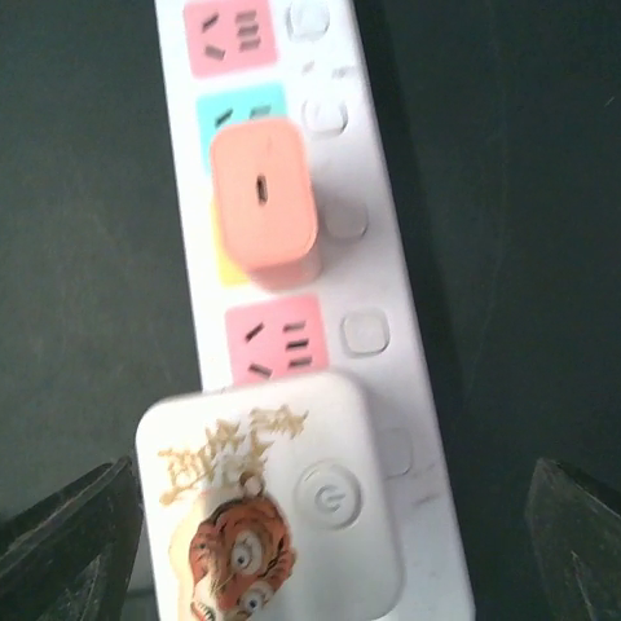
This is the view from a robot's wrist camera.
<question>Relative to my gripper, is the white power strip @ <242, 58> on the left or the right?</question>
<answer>left</answer>
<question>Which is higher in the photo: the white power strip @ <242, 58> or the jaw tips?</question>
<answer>the white power strip @ <242, 58></answer>
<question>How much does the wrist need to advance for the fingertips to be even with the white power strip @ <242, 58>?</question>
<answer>approximately 0.147 m</answer>
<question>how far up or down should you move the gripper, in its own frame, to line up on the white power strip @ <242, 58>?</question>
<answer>up by 0.075 m</answer>
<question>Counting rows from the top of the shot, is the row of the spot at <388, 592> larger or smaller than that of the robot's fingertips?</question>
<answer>larger</answer>
